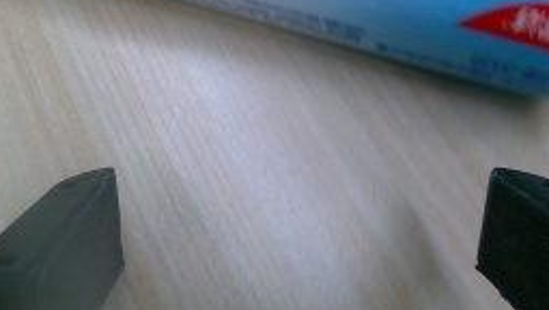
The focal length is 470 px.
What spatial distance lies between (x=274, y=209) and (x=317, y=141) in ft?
0.07

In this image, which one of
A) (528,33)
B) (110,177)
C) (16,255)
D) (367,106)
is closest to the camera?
(16,255)

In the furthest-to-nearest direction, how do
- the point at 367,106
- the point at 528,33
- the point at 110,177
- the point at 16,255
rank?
the point at 367,106, the point at 528,33, the point at 110,177, the point at 16,255

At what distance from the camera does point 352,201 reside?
0.12 meters

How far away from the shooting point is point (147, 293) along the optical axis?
111mm

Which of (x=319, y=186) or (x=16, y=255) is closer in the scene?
(x=16, y=255)

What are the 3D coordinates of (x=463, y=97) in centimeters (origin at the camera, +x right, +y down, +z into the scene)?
(5.5, -1.6, 13.8)

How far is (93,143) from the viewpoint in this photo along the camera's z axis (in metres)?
0.12

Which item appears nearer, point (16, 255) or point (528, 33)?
point (16, 255)

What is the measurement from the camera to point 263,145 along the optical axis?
125 mm

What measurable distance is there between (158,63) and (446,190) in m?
0.09

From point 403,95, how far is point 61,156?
0.09 metres

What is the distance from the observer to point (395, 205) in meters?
0.13

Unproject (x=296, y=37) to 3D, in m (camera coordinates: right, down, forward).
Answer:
(0.006, -0.034, 0.136)

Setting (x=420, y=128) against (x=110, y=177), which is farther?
(x=420, y=128)

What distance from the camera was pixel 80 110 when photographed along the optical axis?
121 mm

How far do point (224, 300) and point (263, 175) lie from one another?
0.108ft

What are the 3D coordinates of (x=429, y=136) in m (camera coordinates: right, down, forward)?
(0.043, -0.005, 0.133)

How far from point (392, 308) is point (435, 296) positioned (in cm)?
1.2

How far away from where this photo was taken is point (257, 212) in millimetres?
120

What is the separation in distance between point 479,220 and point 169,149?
8.6cm

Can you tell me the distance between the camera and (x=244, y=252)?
0.12m

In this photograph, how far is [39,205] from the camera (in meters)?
0.08
